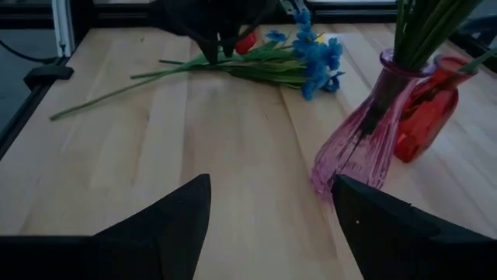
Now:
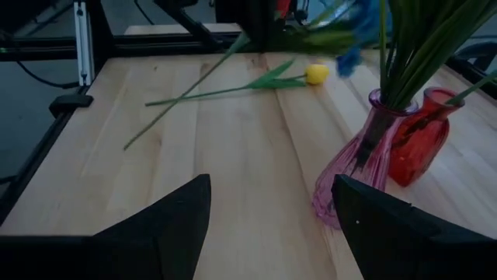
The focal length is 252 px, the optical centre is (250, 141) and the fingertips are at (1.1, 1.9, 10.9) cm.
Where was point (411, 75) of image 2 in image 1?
[427, 34]
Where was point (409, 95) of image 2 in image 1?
[425, 55]
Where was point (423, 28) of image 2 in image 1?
out of view
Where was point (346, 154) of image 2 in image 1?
[350, 125]
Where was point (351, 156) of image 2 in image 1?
[355, 127]
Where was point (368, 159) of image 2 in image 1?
[375, 129]
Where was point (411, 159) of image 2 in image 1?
[415, 134]
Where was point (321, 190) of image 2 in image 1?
[321, 165]
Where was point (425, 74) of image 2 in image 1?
[443, 33]
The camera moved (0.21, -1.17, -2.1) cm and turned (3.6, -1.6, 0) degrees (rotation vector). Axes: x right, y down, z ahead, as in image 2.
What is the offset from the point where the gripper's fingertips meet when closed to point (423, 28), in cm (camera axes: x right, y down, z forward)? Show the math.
In image 1: out of view, so can't triangulate
Estimated depth: about 14.3 cm
Right of the camera = (x - centre x) * depth / focal length = (423 - 250) * 14.3 / 252 = 9.8 cm
Down from the camera = (y - centre y) * depth / focal length = (28 - 141) * 14.3 / 252 = -6.4 cm
From the fingertips = (right, down, depth) - fingertips = (9.8, -6.4, 14.3) - (1.1, 1.9, 10.9) = (8.7, -8.3, 3.4) cm
Is that point where the fingertips would close? no
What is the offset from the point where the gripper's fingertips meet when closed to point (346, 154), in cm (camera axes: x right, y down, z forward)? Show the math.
In image 1: (350, 125)
Lens distortion: small
Without the rotation = (350, 125) rotated by (-3.6, 1.6, 0) degrees = (358, 141)
Parallax in y = 141 - 154 = -13 px
Pixels from centre = 141 - 141 = 0 px
Depth = (focal length * move down - pixels from centre * move ahead) / parallax = (252 * (-1.17) - 0 * (-2.1)) / (-13) = (-294.84 - 0) / (-13) = -294.84 / (-13) = 22.7 cm
Right of the camera = (x - centre x) * depth / focal length = (346 - 250) * 22.7 / 252 = 8.6 cm
Down from the camera = (y - centre y) * depth / focal length = (154 - 141) * 22.7 / 252 = 1.2 cm
From the fingertips = (right, down, depth) - fingertips = (8.6, 1.2, 22.7) - (1.1, 1.9, 10.9) = (7.5, -0.7, 11.8) cm
Is that point where the fingertips would close? no
